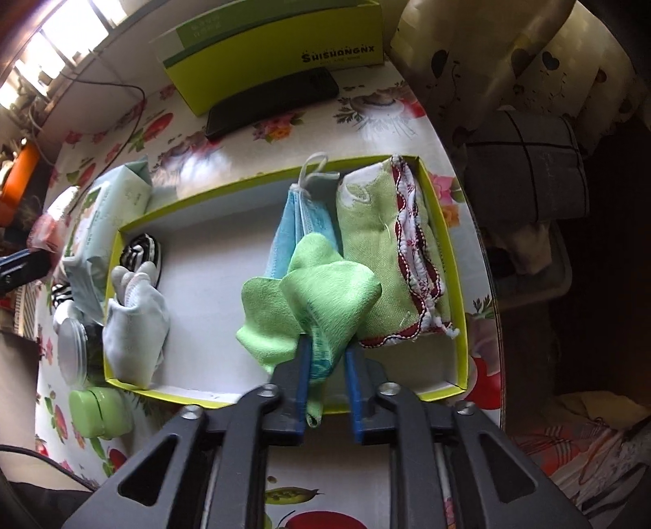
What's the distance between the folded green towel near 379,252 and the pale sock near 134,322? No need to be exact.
approximately 17 centimeters
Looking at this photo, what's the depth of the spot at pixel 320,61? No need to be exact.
approximately 23 centimeters
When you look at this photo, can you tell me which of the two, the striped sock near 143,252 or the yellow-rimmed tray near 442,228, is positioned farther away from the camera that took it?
the striped sock
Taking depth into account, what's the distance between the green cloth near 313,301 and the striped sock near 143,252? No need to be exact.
approximately 17 centimeters
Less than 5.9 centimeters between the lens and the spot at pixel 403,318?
no
